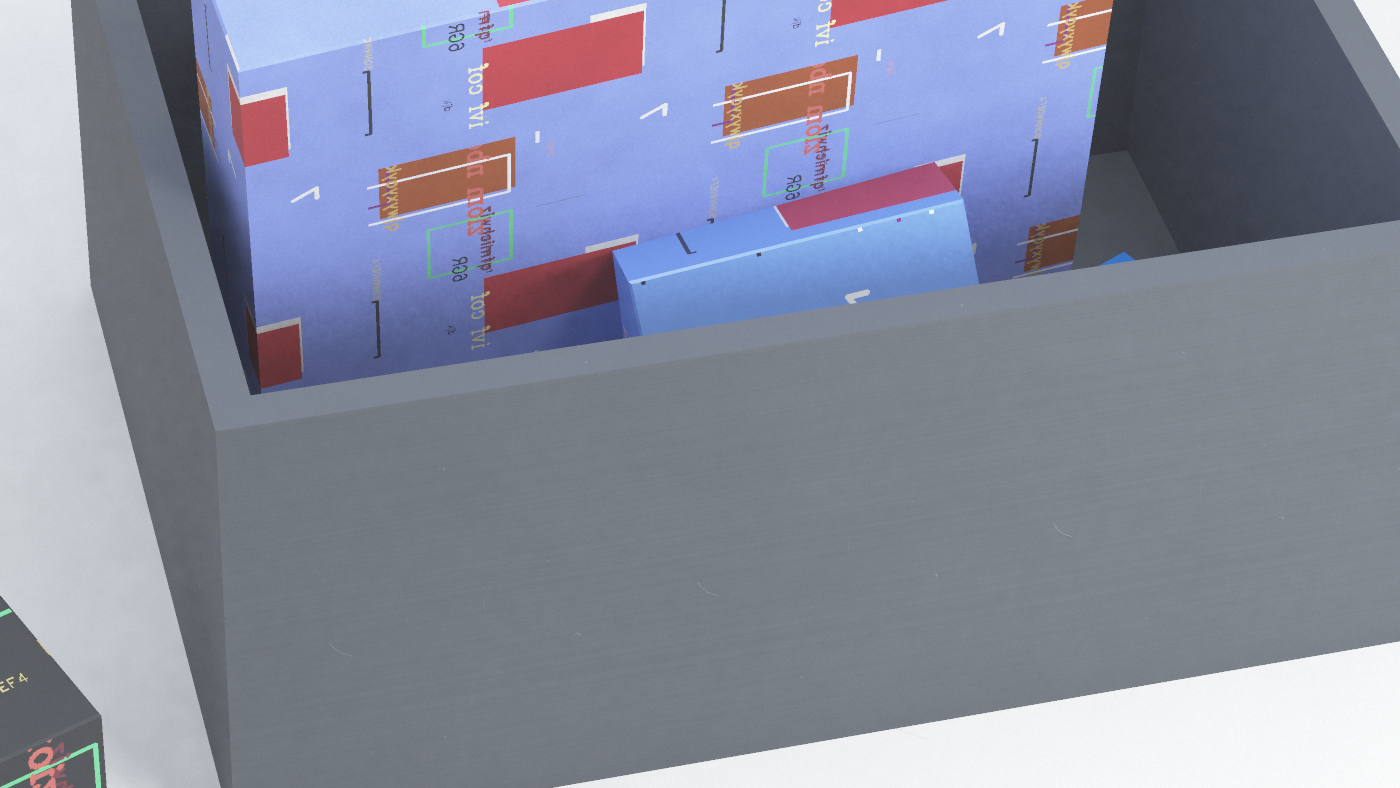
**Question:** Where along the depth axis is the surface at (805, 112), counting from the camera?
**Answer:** ~142 centimeters

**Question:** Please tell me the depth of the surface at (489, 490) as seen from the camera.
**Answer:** ~135 centimeters

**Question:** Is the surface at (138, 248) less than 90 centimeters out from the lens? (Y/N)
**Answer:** N

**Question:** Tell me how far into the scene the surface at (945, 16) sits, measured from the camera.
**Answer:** ~141 centimeters

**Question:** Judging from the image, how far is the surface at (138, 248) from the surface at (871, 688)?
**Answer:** ~26 centimeters

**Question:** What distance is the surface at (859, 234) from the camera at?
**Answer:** ~142 centimeters

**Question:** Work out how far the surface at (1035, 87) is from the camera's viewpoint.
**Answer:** ~145 centimeters

